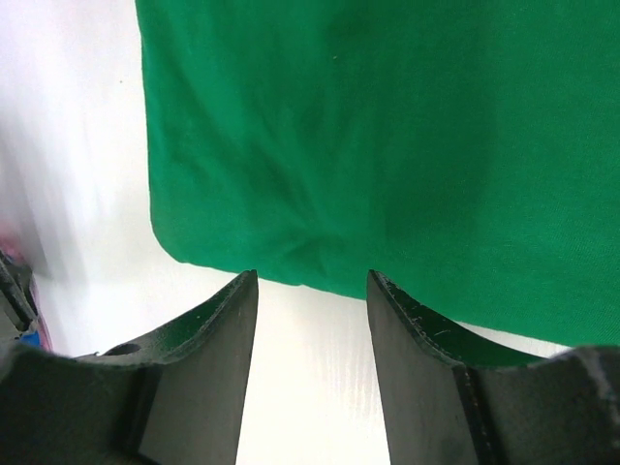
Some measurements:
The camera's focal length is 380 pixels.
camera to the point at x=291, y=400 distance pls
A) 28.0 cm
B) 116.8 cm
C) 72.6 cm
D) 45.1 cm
A
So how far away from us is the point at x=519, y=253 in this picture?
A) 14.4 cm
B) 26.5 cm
A
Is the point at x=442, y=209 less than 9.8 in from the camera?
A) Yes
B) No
A
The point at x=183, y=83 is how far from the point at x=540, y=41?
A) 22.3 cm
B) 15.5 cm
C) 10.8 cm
B
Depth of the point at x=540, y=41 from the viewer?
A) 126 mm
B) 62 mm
A
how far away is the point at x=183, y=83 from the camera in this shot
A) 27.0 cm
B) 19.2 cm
B
